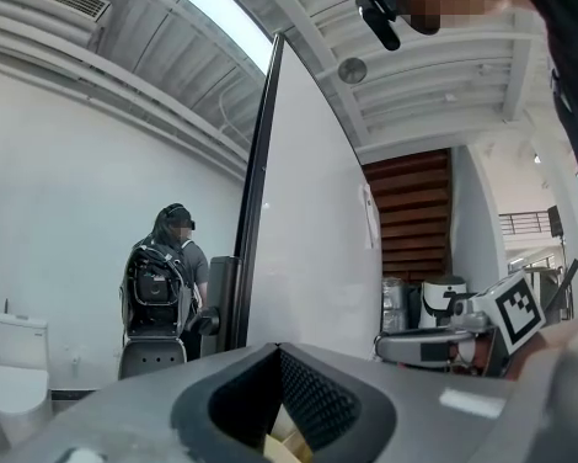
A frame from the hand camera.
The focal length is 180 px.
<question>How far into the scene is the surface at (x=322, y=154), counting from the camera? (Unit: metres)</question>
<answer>0.382</answer>
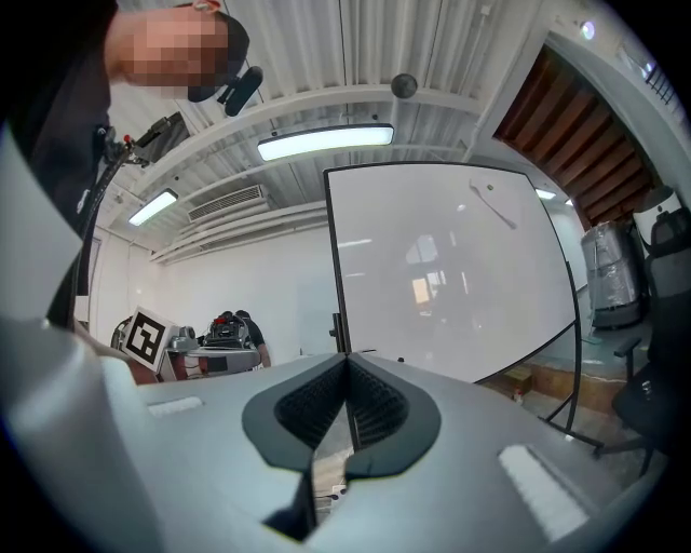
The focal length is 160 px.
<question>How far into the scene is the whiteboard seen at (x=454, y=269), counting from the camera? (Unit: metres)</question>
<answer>0.493</answer>
